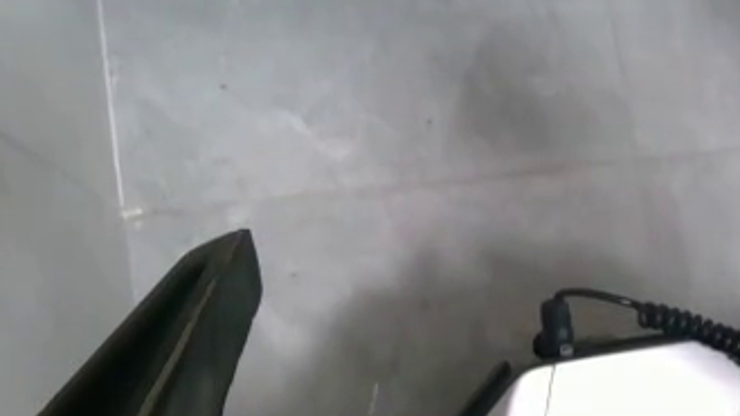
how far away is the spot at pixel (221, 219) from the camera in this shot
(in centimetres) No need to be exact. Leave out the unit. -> 78
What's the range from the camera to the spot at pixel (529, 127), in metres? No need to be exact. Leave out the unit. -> 0.83
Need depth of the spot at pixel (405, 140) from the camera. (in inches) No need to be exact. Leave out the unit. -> 32
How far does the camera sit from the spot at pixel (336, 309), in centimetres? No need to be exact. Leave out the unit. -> 78
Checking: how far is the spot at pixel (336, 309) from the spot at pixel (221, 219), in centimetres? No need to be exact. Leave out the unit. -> 15
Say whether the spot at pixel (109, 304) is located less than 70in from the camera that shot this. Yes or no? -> yes
